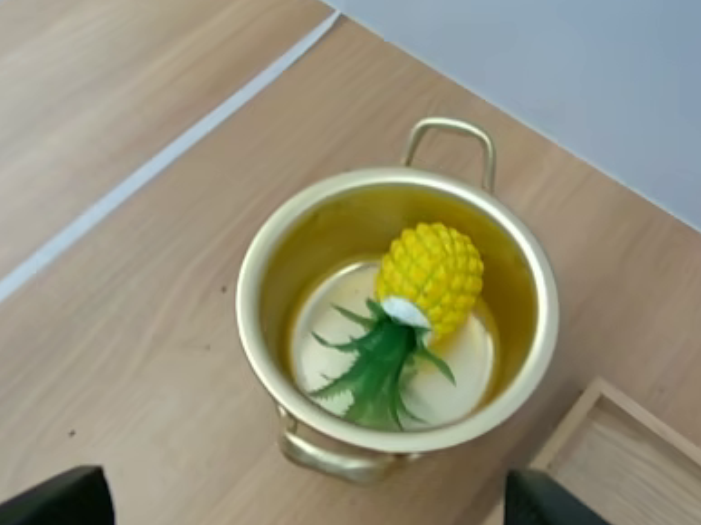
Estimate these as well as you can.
**As seen in the frame, should the wooden tray at 611,451 be carried up or down to reach the pineapple?**
Up.

**Is the pot at 337,225 less than 10 inches in width?**
Yes.

**Across the image, toward the wooden tray at 611,451, which way does the pineapple need to go? Left or right?**
Right.

